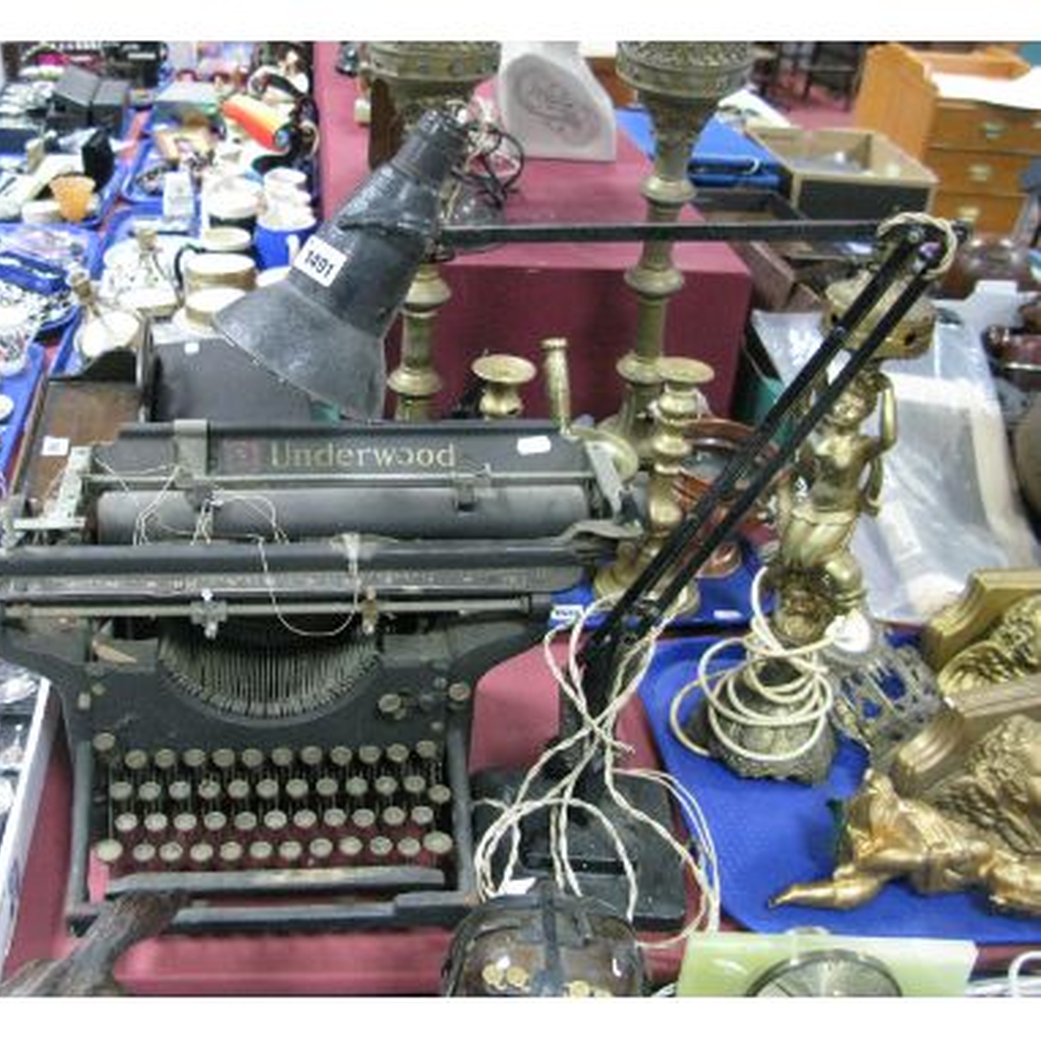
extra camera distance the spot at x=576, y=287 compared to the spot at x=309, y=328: 64 cm
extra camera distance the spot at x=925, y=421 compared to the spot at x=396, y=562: 61 cm
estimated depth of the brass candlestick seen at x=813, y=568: 140 cm
